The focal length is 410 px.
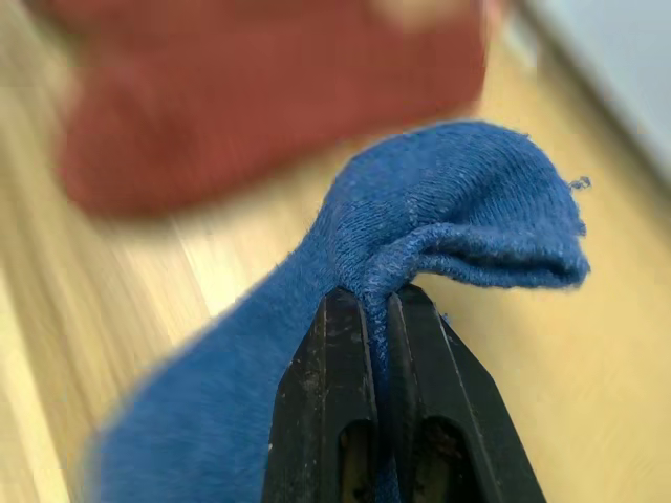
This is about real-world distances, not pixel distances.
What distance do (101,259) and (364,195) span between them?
9.7 centimetres

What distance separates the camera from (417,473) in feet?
0.200

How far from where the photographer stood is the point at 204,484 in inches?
3.88

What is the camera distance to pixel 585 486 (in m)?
0.133

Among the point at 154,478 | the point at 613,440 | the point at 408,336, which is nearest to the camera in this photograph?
the point at 408,336

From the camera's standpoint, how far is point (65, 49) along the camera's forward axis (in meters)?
0.167

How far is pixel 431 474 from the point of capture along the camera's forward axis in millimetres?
60

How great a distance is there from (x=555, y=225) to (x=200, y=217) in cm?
11.4

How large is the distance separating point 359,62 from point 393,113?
2.9 centimetres

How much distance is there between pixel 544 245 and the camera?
8.6cm

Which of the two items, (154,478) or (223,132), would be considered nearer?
(154,478)

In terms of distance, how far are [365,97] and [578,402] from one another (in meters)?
0.142

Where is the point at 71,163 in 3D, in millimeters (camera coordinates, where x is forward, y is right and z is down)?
(147, -96, -31)

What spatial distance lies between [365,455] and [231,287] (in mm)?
92

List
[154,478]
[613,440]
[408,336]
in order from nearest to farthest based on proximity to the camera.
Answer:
[408,336] → [154,478] → [613,440]

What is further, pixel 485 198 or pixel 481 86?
pixel 481 86

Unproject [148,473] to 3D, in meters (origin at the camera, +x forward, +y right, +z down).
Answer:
(0.102, -0.047, 0.057)

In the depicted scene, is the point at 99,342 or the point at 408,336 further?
the point at 99,342

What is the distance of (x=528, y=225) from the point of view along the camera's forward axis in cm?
8.9

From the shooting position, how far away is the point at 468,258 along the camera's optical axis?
9.3 centimetres

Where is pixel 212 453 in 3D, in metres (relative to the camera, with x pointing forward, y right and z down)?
(0.102, -0.031, 0.052)

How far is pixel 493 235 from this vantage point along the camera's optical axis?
0.090 m

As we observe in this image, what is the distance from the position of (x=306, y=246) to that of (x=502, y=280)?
0.054 metres
